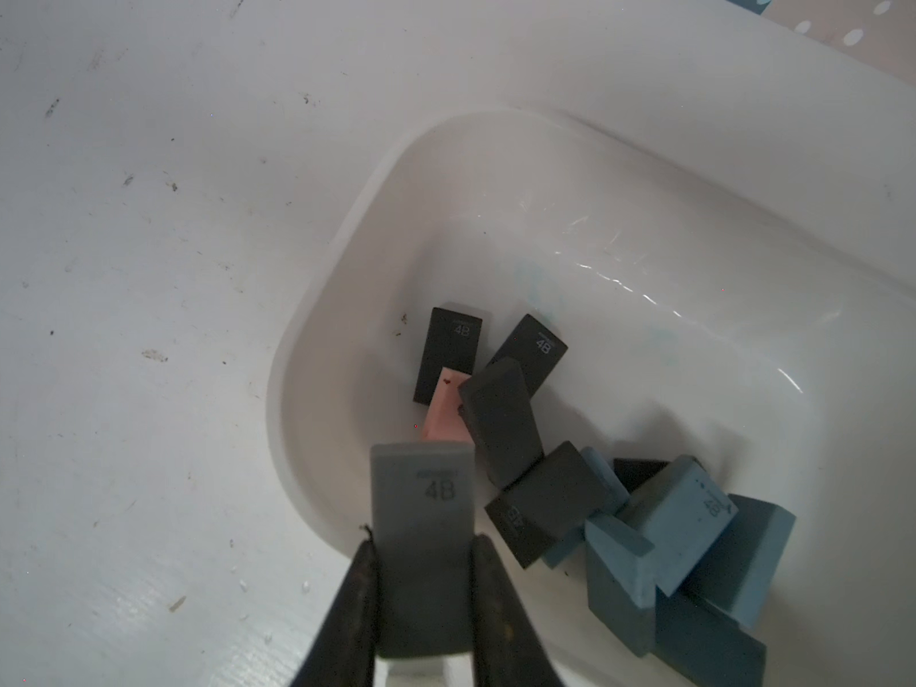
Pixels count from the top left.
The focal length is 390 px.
Prompt: Tell me the distance from the camera to the white storage box.
Response: 13.2 cm

Prompt: Looking at the grey eraser, how wide is it?
Response: 2.2 cm

